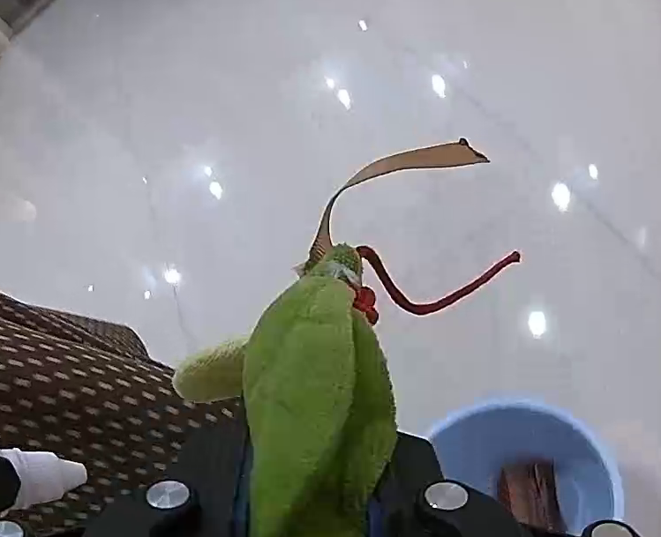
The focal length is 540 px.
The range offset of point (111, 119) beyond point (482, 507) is 68.7 inches.
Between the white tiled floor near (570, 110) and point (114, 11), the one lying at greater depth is point (114, 11).
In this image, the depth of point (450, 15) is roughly 50.8 inches.
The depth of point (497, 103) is 42.4 inches.
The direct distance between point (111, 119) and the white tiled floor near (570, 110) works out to 60.7 inches.
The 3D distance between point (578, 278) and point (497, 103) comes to 17.5 inches.
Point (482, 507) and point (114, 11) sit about 120.5 inches from each other.
